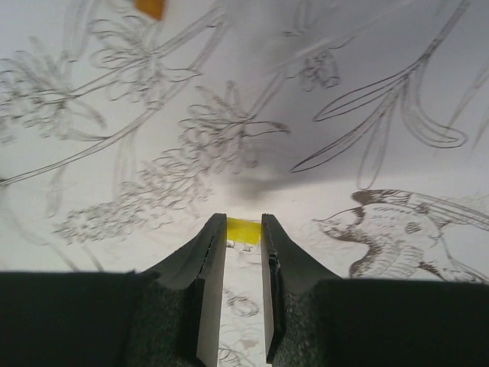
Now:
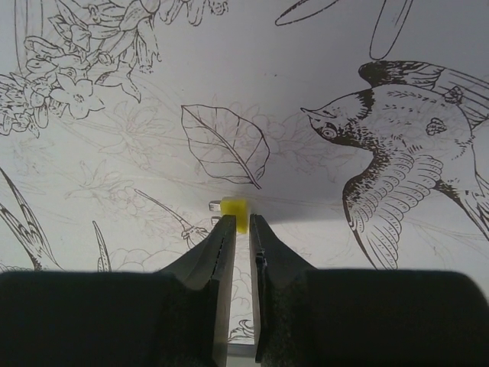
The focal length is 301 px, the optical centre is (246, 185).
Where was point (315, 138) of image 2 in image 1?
[325, 237]
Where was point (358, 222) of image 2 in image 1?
hidden
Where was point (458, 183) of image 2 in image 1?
[436, 263]
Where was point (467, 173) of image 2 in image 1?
[442, 256]
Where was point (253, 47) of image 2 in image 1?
[276, 184]
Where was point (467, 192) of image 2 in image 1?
[444, 269]
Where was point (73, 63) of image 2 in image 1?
[152, 196]
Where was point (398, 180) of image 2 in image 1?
[390, 262]
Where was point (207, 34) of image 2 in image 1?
[244, 178]
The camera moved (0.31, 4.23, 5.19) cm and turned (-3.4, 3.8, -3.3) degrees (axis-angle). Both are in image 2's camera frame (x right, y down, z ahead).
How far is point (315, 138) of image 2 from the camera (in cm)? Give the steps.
Match in image 1: (325, 237)
Lens distortion: small
Corrected for the turn = (325, 237) rotated by (3.4, -3.8, 3.3) degrees = (301, 222)
Disparity in y = 222 − 138 = 84 px
Pixels from centre = 222 − 185 = 37 px
Depth = (focal length × move down − pixels from centre × move ahead) ÷ disparity = (301 × 4.23 − 37 × 5.19) ÷ 84 = (1273.23 − 192.03) ÷ 84 = 1081.2 ÷ 84 = 12.9 cm
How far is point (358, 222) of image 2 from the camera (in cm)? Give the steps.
Match in image 1: hidden, so can't triangulate
Depth by eye ≈ 14.8 cm
